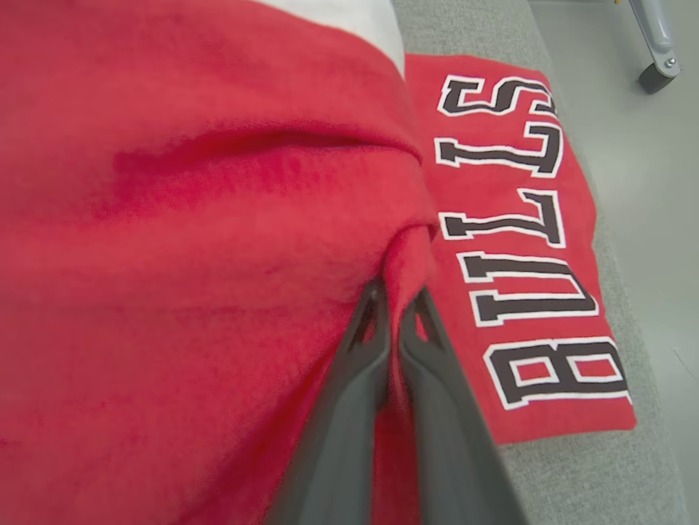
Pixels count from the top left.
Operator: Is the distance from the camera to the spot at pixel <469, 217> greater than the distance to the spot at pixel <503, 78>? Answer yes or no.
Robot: No
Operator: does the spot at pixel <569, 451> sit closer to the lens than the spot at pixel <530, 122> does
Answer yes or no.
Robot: Yes
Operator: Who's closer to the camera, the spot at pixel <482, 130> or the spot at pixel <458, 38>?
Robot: spot at pixel <482, 130>
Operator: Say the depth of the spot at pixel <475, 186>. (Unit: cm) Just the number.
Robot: 17.5
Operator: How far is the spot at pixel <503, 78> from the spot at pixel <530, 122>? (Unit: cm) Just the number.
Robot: 2.9
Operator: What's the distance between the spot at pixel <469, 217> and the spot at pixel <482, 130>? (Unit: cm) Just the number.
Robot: 5.0
